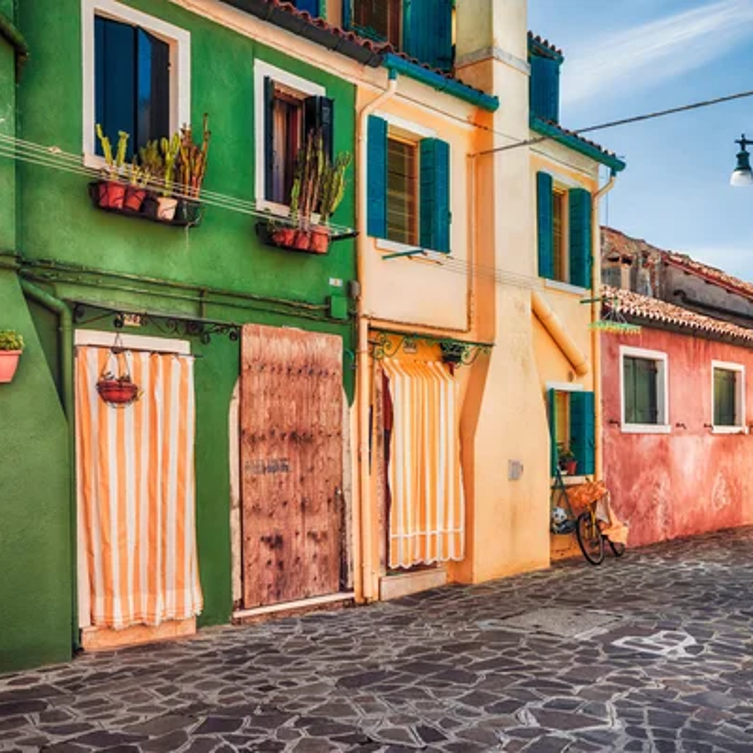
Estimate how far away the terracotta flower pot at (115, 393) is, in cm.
764.8
